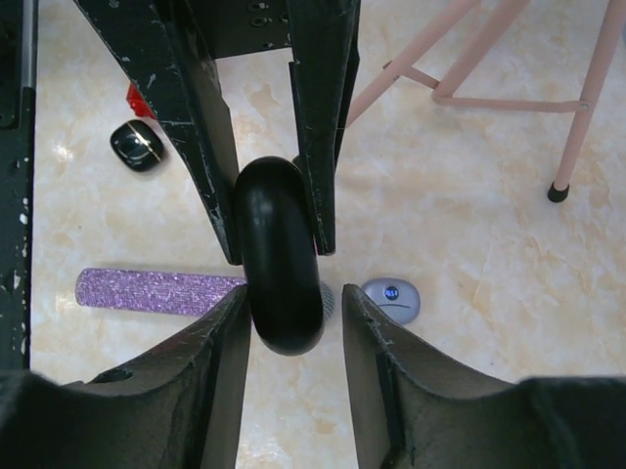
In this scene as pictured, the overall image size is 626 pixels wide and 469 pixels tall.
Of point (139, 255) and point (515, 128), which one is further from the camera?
point (515, 128)

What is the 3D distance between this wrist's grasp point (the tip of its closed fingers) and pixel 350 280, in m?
0.30

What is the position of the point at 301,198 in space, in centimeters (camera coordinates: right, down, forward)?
(-0.3, -1.1, 13.0)

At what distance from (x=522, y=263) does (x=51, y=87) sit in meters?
0.55

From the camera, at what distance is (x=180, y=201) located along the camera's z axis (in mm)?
442

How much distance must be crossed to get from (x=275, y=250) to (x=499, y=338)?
39.8 cm

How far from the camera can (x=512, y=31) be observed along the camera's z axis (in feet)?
1.71

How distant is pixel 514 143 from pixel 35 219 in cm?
52.8

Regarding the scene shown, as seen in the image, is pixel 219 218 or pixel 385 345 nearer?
pixel 385 345

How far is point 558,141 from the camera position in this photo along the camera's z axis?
49.9 centimetres

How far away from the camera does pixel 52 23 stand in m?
0.47

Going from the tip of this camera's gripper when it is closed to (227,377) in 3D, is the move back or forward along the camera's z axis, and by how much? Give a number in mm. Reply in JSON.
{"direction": "back", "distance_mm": 56}

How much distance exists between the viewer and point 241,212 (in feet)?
0.42

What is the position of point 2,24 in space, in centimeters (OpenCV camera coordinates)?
(-32.5, -22.0, 43.6)

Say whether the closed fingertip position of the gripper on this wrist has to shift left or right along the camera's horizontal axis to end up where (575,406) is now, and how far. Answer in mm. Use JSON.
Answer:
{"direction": "right", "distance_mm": 26}

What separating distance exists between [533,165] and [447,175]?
10.6cm

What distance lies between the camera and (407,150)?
47.8 centimetres

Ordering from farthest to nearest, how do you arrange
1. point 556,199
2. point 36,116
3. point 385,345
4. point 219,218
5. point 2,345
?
1. point 556,199
2. point 36,116
3. point 2,345
4. point 219,218
5. point 385,345

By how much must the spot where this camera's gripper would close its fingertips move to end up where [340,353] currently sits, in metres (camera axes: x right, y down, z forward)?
(0.034, 0.099, 0.280)

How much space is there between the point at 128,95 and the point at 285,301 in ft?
1.27

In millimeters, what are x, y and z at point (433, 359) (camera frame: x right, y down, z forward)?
(24, 25, 85)

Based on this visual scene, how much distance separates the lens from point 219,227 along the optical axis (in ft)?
0.44

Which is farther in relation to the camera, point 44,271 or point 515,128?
point 515,128

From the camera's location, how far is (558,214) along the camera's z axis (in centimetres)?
48.1

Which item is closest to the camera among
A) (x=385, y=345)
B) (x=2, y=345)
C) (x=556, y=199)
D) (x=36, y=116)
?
(x=385, y=345)

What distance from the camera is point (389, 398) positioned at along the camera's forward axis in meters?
0.07

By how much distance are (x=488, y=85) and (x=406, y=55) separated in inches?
9.09
